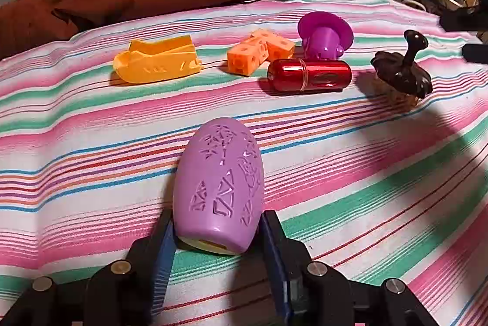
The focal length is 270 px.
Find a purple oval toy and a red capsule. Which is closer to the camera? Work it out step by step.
Purple oval toy: pixel (219, 186), depth ~ 11.3 cm
Red capsule: pixel (309, 74), depth ~ 19.1 cm
Comparison: 11.3 < 19.1
Closer: purple oval toy
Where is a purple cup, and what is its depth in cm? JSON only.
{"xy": [324, 35], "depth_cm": 21.6}
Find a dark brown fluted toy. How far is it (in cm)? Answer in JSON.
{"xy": [402, 72], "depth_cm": 17.5}
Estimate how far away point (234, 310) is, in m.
0.098
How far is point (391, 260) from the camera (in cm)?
10.8
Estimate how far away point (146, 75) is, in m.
0.201
